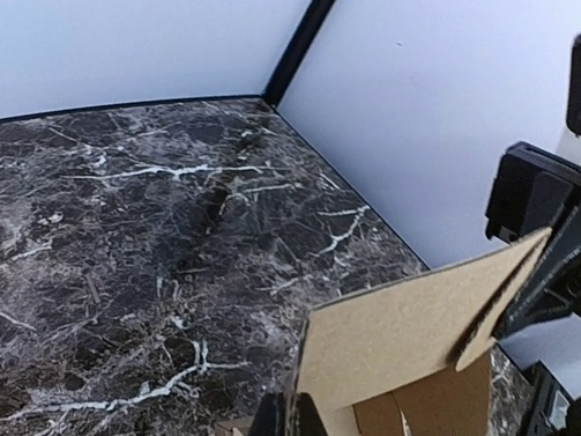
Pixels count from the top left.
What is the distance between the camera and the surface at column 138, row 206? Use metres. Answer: 0.420m
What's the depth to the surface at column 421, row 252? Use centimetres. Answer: 68.2cm
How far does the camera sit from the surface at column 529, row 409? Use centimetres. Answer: 47.4cm
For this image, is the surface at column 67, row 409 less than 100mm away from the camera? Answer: no
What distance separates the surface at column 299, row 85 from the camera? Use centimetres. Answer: 76.8cm
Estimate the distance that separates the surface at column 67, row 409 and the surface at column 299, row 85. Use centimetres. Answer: 69.2cm
